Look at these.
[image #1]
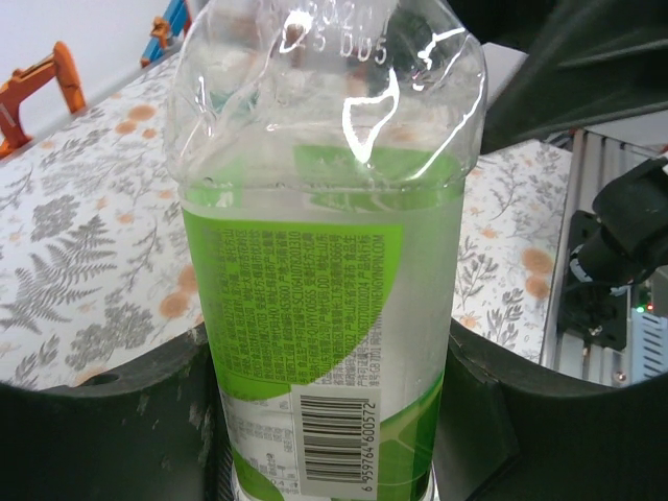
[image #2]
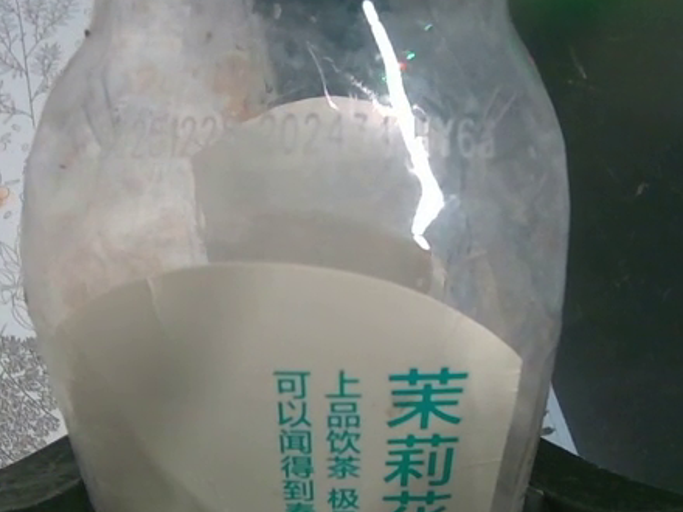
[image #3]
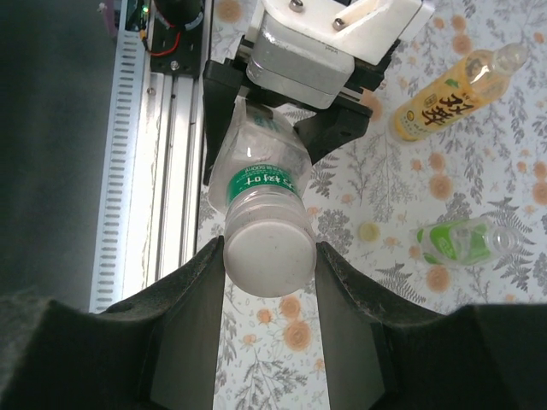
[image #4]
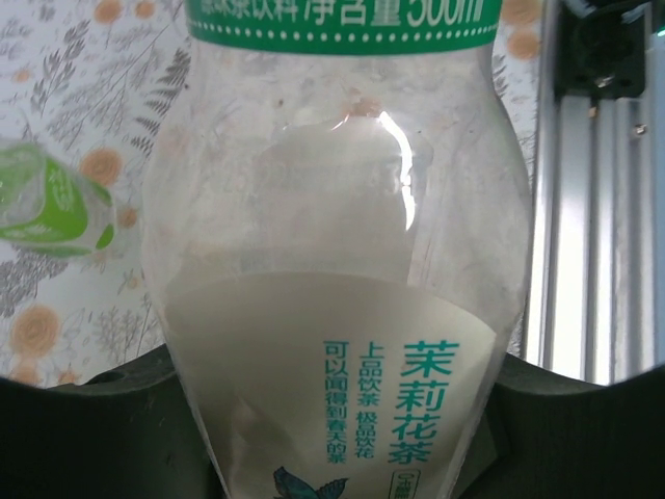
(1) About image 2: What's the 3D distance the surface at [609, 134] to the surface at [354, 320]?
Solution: Somewhere around 47.5 cm.
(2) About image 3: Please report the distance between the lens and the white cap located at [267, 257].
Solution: It's roughly 14.3 cm from the lens.
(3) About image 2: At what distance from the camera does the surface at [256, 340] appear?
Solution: About 5.6 cm.
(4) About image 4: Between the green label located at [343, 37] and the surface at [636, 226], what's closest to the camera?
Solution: The green label located at [343, 37].
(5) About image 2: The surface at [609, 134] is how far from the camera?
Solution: Roughly 47.6 cm.
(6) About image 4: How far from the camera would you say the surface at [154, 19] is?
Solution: 40.1 cm or so.
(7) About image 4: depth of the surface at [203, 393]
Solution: The depth is 7.0 cm.
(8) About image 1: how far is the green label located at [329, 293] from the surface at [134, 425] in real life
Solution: They're about 3.6 cm apart.
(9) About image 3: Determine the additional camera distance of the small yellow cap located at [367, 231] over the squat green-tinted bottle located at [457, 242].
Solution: That's about 9.6 cm.
